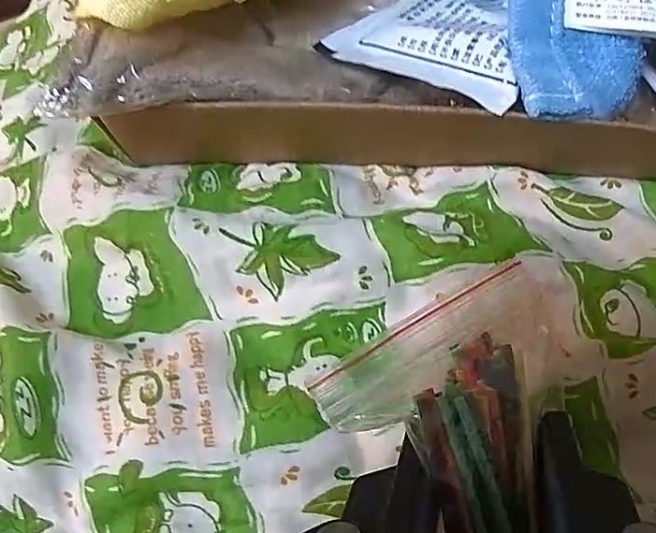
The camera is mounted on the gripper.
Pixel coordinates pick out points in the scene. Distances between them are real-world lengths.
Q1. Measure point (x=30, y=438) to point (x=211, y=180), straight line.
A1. Straight line: 3.5 inches.

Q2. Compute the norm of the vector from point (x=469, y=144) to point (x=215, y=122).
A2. Roughly 2.8 inches.

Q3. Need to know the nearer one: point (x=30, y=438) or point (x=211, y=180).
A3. I'd say point (x=30, y=438).

